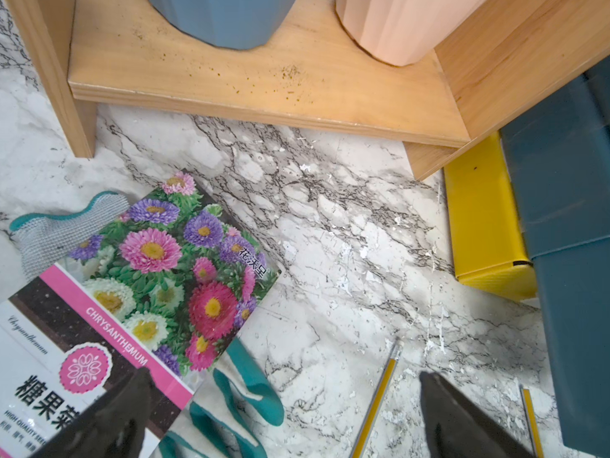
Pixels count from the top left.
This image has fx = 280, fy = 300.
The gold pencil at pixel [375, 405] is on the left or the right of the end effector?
Right

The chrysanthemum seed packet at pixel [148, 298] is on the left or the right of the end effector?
Left

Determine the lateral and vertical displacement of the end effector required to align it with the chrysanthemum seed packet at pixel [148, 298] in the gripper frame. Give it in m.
0.085 m to the left / 0.032 m down

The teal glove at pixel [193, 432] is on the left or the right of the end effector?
Left

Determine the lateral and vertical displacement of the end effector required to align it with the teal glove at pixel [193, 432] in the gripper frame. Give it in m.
0.052 m to the left / 0.086 m down

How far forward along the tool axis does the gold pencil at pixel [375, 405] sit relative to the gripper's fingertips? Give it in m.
Around 0.083 m

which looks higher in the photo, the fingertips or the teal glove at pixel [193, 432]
The fingertips

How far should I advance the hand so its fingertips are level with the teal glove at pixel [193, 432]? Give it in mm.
Around 34 mm

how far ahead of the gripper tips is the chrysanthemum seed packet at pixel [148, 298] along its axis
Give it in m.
Around 0.079 m

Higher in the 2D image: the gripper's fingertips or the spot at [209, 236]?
The spot at [209, 236]

